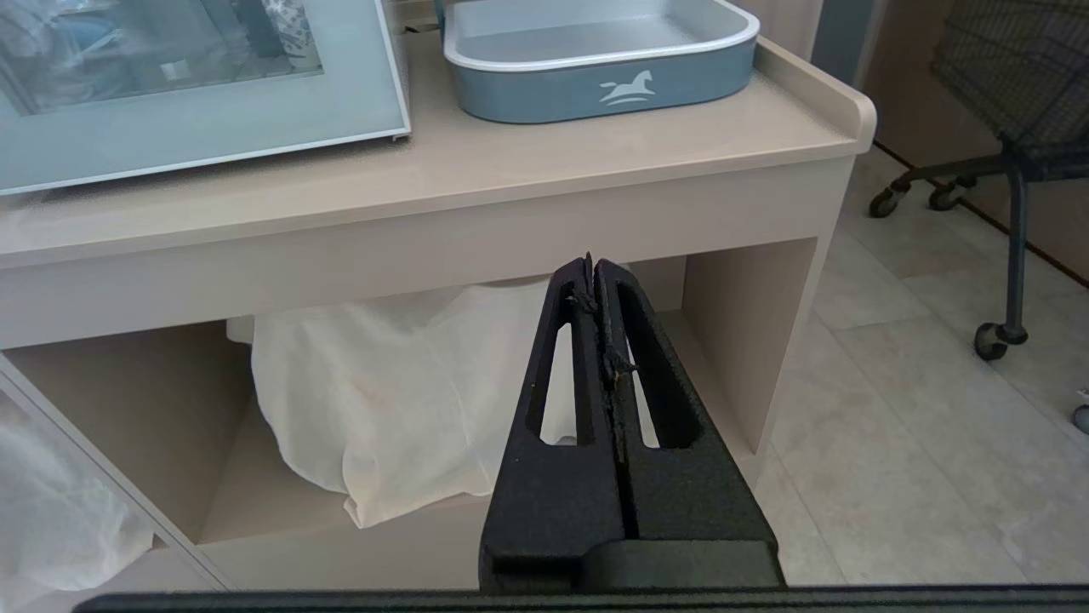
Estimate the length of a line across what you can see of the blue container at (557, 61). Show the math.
Real size ≈ 31.3 cm
Opposite edges: (449, 61), (752, 61)
Apparent size = 752 - 449 = 303 px
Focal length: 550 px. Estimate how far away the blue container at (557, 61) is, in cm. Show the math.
Distance from the camera = focal length * real size / apparent size = 550 * 31.3 / 303 = 56.8 cm
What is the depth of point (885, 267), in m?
1.65
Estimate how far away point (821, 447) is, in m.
1.24
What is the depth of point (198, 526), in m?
0.77
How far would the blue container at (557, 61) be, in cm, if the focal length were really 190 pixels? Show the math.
Distance from the camera = focal length * real size / apparent size = 190 * 31.3 / 303 = 19.6 cm
